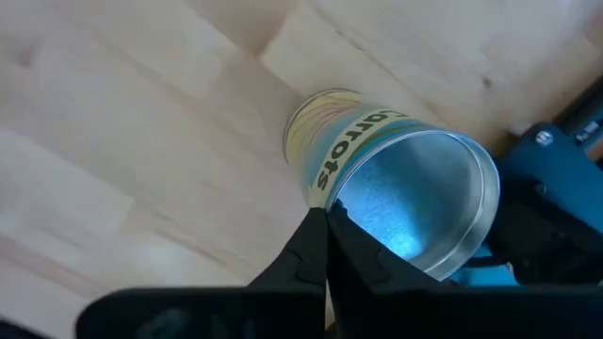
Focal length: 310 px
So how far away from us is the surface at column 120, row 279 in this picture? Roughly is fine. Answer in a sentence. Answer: The estimated depth of the surface at column 120, row 279 from the camera is 0.28 m.
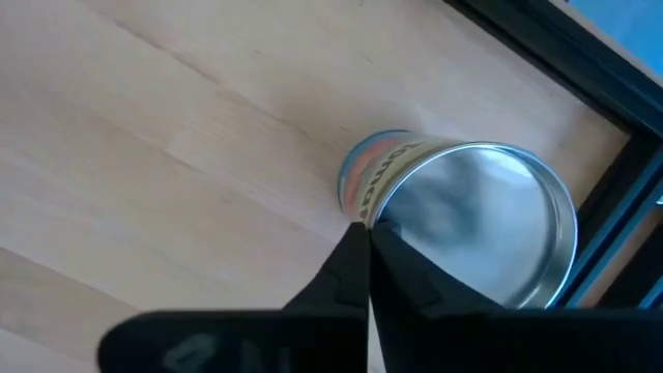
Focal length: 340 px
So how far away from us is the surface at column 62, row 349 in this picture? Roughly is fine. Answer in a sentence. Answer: The estimated depth of the surface at column 62, row 349 from the camera is 0.19 m.
